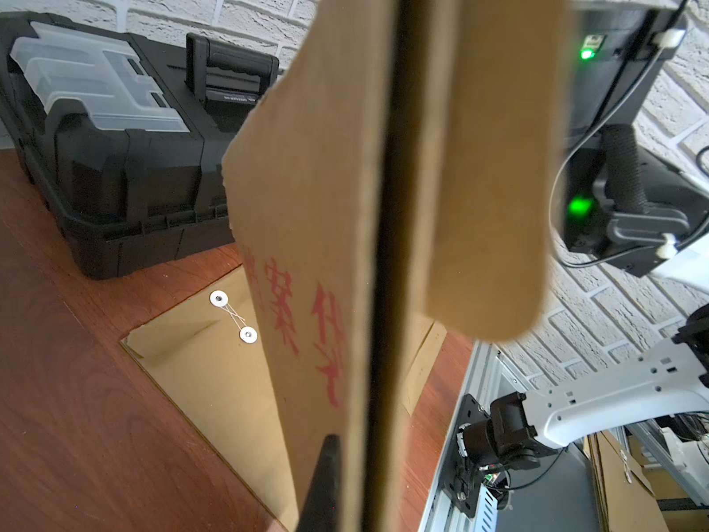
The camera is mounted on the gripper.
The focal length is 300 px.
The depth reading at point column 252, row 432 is 34.7 cm.
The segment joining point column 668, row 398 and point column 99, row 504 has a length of 58.1 cm.
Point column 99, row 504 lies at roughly 24.7 cm from the camera.
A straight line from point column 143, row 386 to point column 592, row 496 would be 90.8 cm long.
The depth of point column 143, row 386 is 31.1 cm.
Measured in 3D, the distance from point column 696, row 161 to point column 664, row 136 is 5.6 cm.
